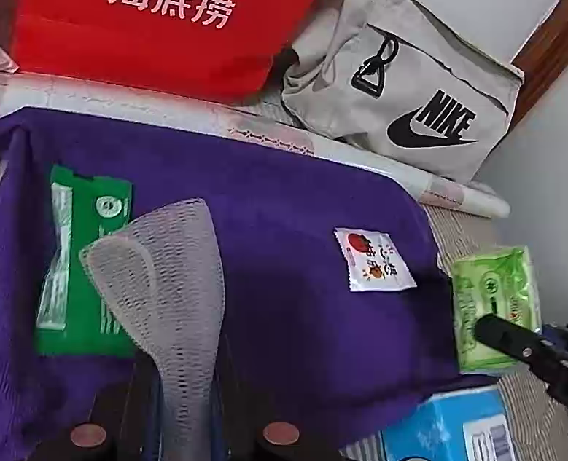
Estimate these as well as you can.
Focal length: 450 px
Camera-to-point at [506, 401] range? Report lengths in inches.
The photo places the point at [506, 401] at a depth of 15.7 inches.
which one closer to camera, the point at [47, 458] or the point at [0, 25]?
When the point at [47, 458] and the point at [0, 25] are compared by distance to the camera, the closer is the point at [47, 458].
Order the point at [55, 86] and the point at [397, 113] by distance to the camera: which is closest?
From the camera's viewpoint, the closer of the point at [55, 86] and the point at [397, 113] is the point at [55, 86].
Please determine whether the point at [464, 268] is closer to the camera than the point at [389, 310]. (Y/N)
Y
